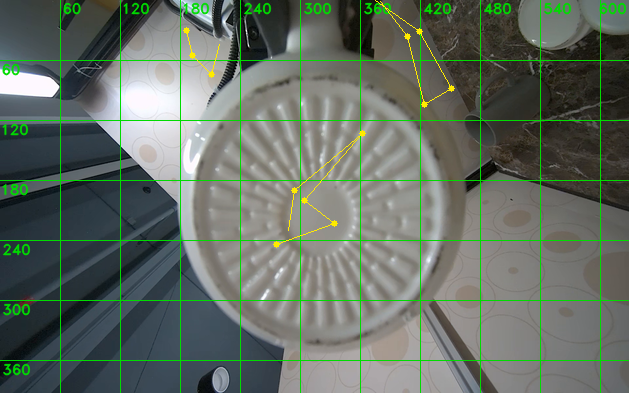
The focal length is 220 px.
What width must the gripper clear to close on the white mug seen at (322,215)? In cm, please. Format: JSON {"estimate_cm": 8.4}
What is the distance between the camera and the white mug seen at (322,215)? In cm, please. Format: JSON {"estimate_cm": 7.1}
